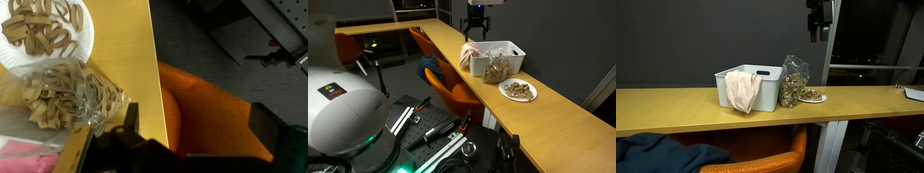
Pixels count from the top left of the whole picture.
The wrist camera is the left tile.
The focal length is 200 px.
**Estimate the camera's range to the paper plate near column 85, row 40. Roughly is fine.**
19 inches.

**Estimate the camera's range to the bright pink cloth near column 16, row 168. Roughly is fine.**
19 inches.

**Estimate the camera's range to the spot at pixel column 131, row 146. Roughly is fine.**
4 inches.

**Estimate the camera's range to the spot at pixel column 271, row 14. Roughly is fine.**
18 inches.

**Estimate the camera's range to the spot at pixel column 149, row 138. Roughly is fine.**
20 inches.

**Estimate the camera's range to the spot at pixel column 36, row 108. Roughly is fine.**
14 inches.

